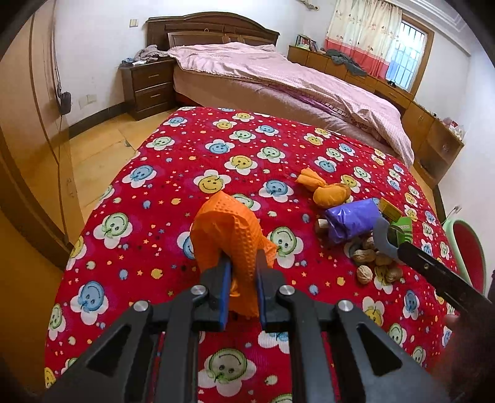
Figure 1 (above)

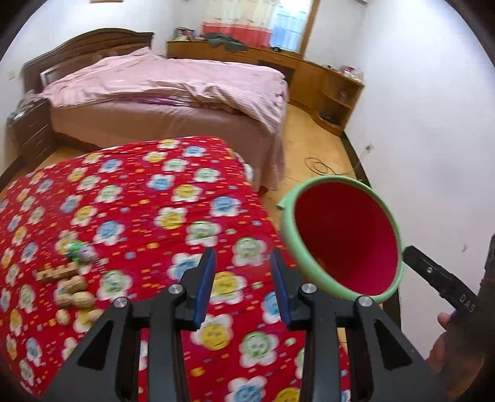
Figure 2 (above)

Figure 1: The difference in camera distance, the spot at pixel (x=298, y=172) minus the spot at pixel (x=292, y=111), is -642 millimetres.
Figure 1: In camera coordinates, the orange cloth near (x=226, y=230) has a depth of 100 millimetres.
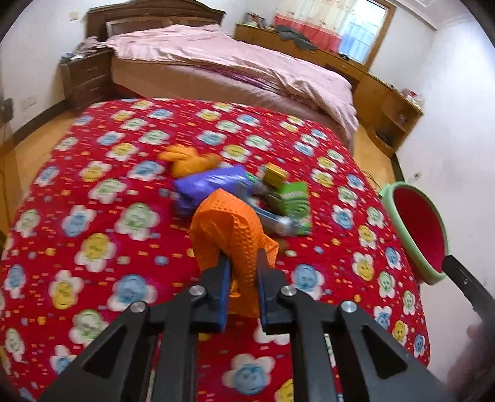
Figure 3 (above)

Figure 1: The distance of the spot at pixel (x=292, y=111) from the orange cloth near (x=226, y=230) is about 965 millimetres.
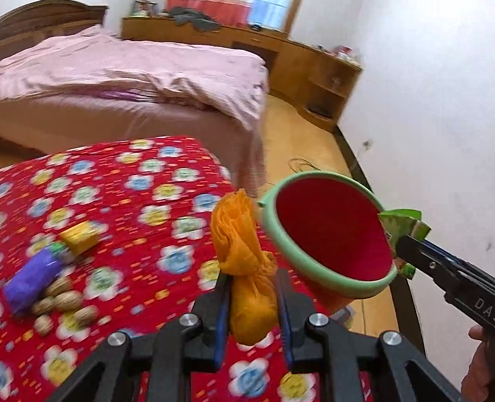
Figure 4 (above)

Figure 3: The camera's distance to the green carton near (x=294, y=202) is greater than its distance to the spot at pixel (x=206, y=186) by 43 millimetres.
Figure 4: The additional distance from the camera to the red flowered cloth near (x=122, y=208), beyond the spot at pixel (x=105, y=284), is 83 millimetres.
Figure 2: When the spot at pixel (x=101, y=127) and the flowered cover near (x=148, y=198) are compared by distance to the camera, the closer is the flowered cover near (x=148, y=198).
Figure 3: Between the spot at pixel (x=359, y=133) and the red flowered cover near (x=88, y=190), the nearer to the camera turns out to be the red flowered cover near (x=88, y=190).
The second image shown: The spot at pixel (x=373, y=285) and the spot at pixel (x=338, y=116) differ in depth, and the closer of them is the spot at pixel (x=373, y=285).
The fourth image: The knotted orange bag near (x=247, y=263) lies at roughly 98 millimetres from the camera.
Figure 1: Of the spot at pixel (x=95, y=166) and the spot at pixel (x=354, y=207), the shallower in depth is the spot at pixel (x=354, y=207).
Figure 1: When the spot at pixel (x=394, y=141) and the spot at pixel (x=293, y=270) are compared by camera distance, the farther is the spot at pixel (x=394, y=141).
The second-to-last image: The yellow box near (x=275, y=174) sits 213 millimetres from the camera.
